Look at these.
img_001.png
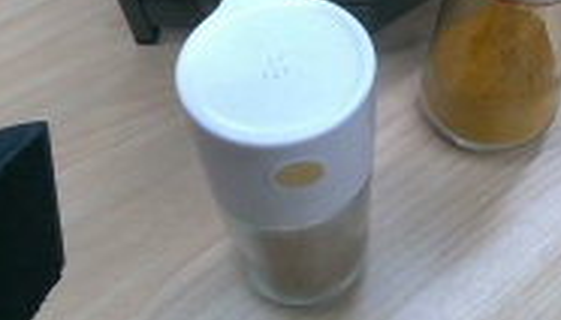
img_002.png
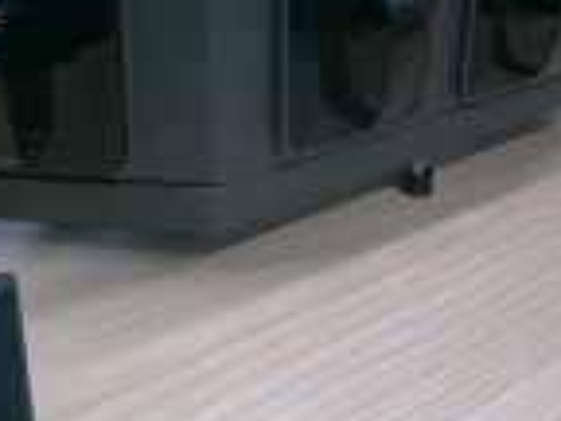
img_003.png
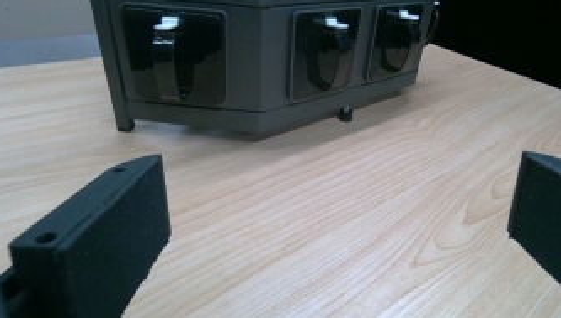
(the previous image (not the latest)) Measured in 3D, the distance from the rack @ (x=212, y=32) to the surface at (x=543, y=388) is 19.2 cm.
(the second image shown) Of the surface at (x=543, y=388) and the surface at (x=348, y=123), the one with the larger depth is the surface at (x=348, y=123).
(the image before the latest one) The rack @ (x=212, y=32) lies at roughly 33.9 cm from the camera.
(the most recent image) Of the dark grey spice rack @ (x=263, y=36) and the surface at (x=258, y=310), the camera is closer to the surface at (x=258, y=310).
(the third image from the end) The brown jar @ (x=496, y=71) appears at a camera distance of 32.9 cm.
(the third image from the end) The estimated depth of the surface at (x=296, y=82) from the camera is 23.8 cm.
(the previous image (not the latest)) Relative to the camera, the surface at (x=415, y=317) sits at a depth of 37.0 cm.
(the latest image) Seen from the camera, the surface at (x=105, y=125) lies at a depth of 42.2 cm.
